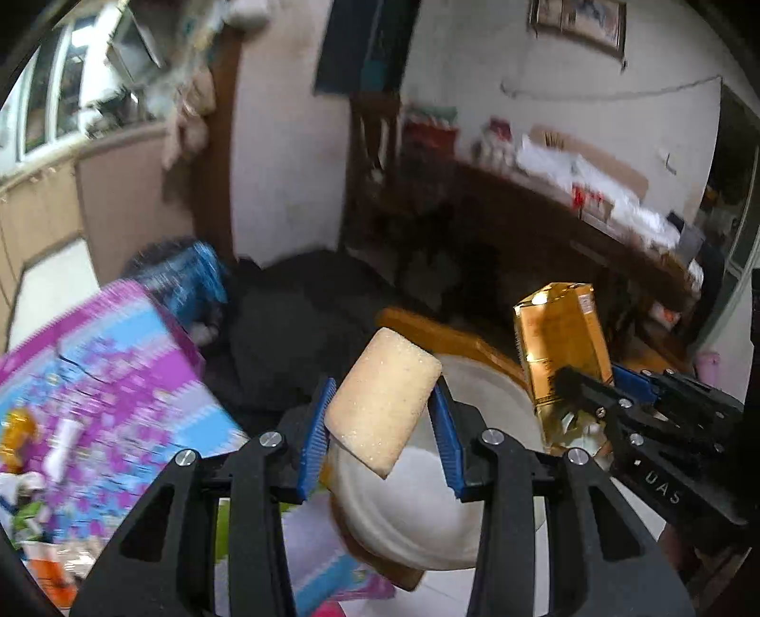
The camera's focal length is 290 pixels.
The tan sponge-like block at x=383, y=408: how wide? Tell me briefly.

The tan sponge-like block at x=383, y=408 measures 30mm across.

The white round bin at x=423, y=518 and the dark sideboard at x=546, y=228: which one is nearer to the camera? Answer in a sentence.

Looking at the white round bin at x=423, y=518 and the dark sideboard at x=546, y=228, what sits nearer the lens is the white round bin.

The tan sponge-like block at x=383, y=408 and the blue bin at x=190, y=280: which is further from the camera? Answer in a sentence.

Out of the tan sponge-like block at x=383, y=408 and the blue bin at x=190, y=280, the one further from the camera is the blue bin.

